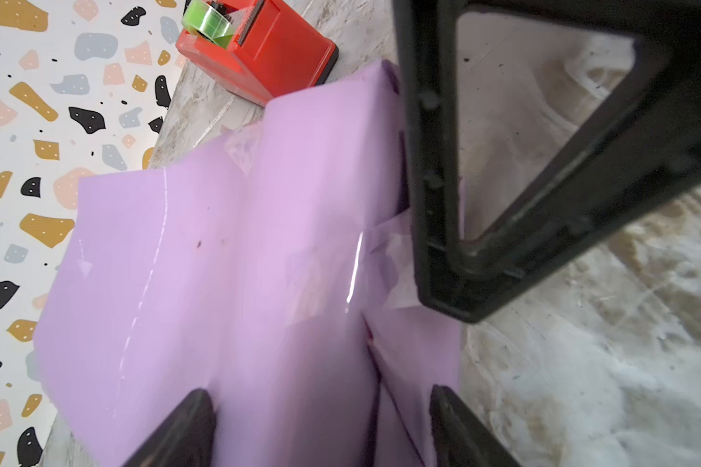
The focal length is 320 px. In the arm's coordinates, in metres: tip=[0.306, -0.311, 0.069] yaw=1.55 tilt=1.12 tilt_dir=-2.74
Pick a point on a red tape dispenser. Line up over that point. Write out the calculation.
Red tape dispenser: at (248, 40)
Spot straight below the gripper: (320, 413)
Error right in the picture ≈ -0.048 m
Error up in the picture ≈ 0.198 m
Picture right, in the arm's axes = (cos(yaw), sin(yaw)) = (cos(1.55), sin(1.55)) = (0.021, 1.000)
Picture up, in the arm's axes = (-sin(yaw), cos(yaw)) = (-1.000, 0.021)
Move = error right * picture right + error up * picture up = -0.048 * (0.021, 1.000) + 0.198 * (-1.000, 0.021) = (-0.199, -0.044) m
New position = tip + move = (0.306, -0.311) + (-0.199, -0.044) = (0.107, -0.355) m
Length of the move = sqrt((-0.199)^2 + (-0.044)^2) = 0.204 m
Already lined up (within 0.02 m)? 0.204 >= 0.02, so no
